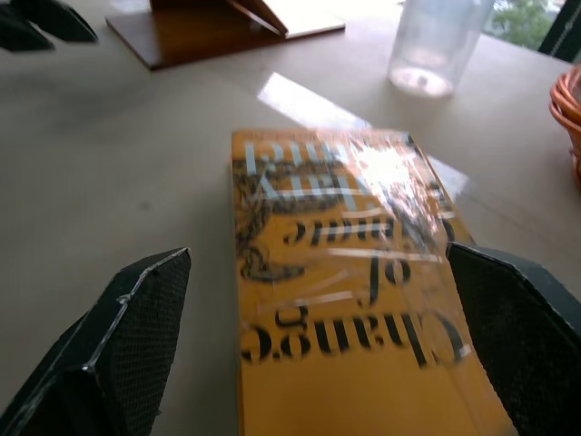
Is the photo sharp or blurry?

Somewhat blurry

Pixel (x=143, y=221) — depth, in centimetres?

The depth is 21.5cm.

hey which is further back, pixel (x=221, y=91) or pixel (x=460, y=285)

Pixel (x=221, y=91) is deeper.

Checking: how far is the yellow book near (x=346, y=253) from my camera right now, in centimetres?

17.8cm from the camera.

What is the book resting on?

A pale table

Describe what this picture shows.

An orange-yellow book with a shiny cover lies upside down to the camera on a pale table between two black gripper fingers, with a clear cup, a brown wooden object and part of an orange woven item farther back.

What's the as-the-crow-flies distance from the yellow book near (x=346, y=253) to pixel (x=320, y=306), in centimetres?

They're about 3.3cm apart.

